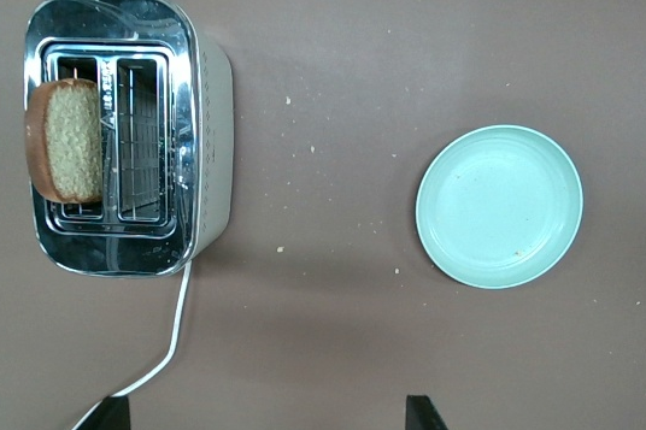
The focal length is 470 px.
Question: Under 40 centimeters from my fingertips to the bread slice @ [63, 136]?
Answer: Yep

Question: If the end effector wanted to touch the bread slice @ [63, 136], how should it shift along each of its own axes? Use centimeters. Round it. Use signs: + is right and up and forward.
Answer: (-18, 12, 23)

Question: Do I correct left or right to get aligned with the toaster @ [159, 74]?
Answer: left

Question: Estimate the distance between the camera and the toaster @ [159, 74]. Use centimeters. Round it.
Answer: 39

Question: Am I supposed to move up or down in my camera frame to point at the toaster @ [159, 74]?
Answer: up

